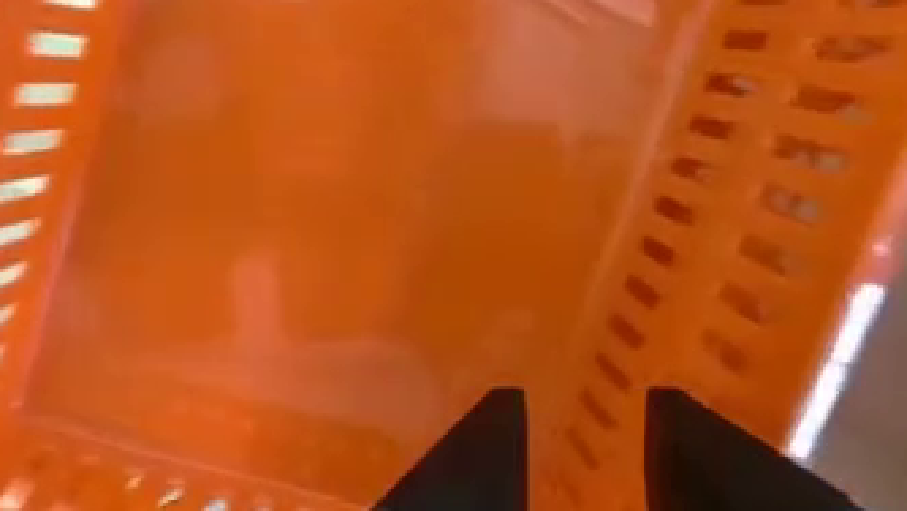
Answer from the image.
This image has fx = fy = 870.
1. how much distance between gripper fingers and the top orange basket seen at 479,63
8.6 centimetres
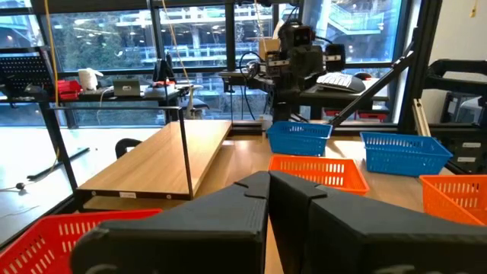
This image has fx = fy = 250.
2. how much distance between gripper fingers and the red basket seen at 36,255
37.1 centimetres
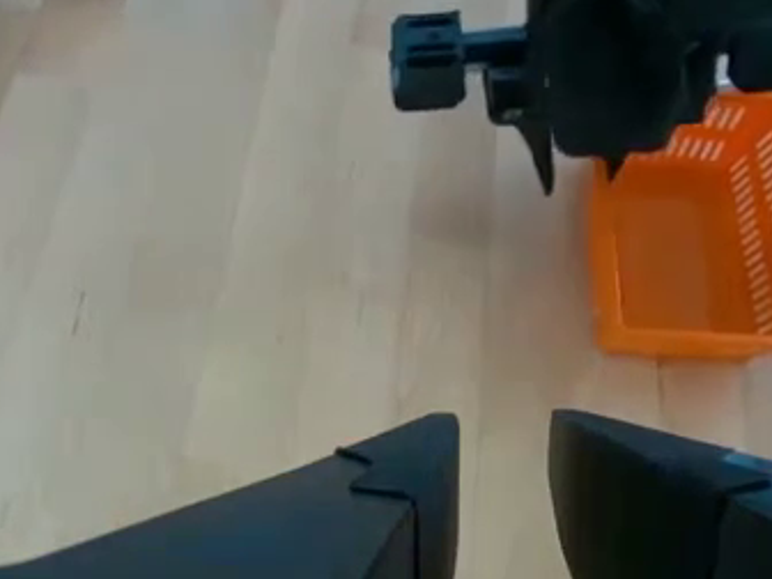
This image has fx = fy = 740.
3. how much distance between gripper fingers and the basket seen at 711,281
39.3 centimetres
